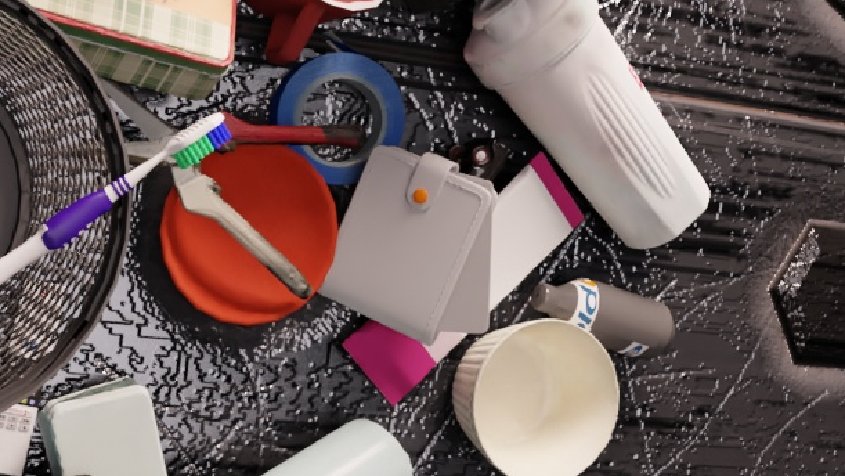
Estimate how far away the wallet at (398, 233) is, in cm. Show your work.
Edge pixels: (455, 162), (389, 328)
True size ~ 11.8 cm
Size in pixels = sqrt((455 - 389)**2 + (328 - 162)**2) = 179 px
Focal length ~ 1270 px
Depth = focal length * true size / size in pixels = 1270 * 11.8 / 179 = 83.7 cm
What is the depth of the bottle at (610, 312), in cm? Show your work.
Edge pixels: (533, 293), (671, 339)
True size ~ 10.6 cm
Size in pixels = sqrt((671 - 533)**2 + (339 - 293)**2) = 145 px
Depth = focal length * true size / size in pixels = 1270 * 10.6 / 145 = 92.8 cm
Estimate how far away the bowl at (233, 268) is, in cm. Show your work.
Edge pixels: (248, 144), (248, 326)
True size ~ 12.0 cm
Size in pixels = 326 - 144 = 182 px
Depth = focal length * true size / size in pixels = 1270 * 12.0 / 182 = 83.7 cm
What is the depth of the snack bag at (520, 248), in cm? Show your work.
Edge pixels: (366, 375), (565, 183)
True size ~ 19.5 cm
Size in pixels = sqrt((565 - 366)**2 + (375 - 183)**2) = 277 px
Depth = focal length * true size / size in pixels = 1270 * 19.5 / 277 = 89.4 cm
